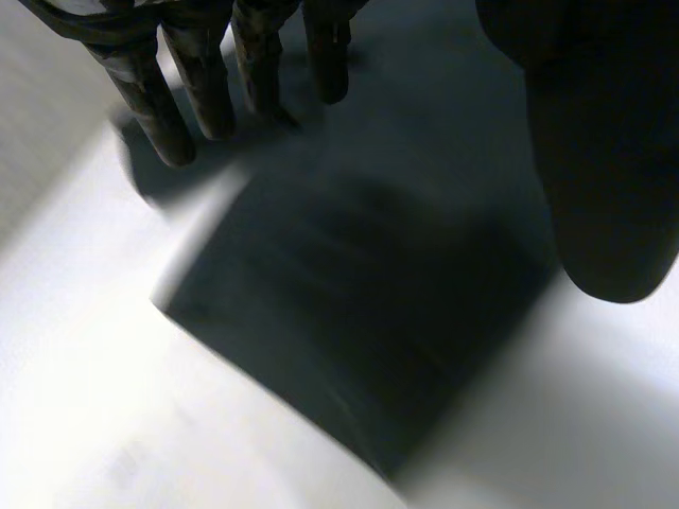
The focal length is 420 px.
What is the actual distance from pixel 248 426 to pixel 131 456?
0.18 m

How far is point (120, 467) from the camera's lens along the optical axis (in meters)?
0.64

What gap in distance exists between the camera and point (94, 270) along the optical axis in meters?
0.61

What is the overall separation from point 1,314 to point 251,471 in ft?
1.45

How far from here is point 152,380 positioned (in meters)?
0.65

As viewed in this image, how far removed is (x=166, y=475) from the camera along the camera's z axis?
65.4 centimetres

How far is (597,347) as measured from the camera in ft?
1.41

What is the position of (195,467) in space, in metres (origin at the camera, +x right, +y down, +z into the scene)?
(-0.233, 0.338, 0.667)

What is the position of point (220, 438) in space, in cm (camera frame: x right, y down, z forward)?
(-19.6, 29.5, 67.7)

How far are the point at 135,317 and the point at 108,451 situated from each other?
0.21 meters

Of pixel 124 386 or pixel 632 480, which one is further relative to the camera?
pixel 124 386

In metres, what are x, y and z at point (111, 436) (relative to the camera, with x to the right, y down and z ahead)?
(-0.349, 0.273, 0.631)

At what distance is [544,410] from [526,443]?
3.8 centimetres

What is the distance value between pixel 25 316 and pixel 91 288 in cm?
9.6

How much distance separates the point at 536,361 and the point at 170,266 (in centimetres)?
52.5

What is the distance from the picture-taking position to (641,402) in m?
0.39

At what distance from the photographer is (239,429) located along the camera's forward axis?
0.69m

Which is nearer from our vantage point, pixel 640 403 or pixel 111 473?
pixel 640 403

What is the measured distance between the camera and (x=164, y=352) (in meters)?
0.65

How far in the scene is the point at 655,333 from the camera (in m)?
0.41

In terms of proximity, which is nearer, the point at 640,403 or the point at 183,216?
the point at 640,403
